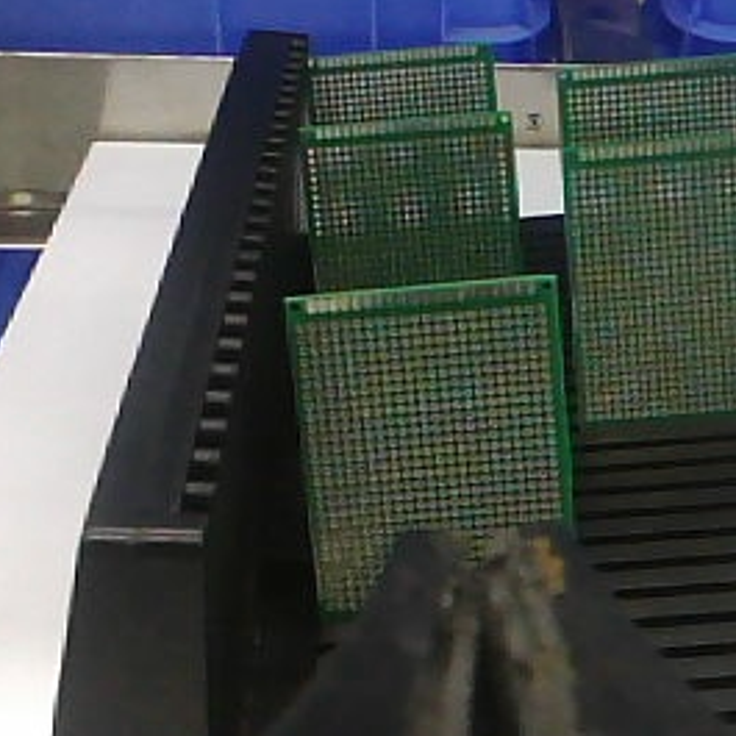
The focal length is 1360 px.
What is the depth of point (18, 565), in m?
0.355
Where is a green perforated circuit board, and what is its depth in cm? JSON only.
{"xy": [429, 384], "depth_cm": 30.2}
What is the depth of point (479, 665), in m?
0.111
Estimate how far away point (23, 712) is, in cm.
31.4
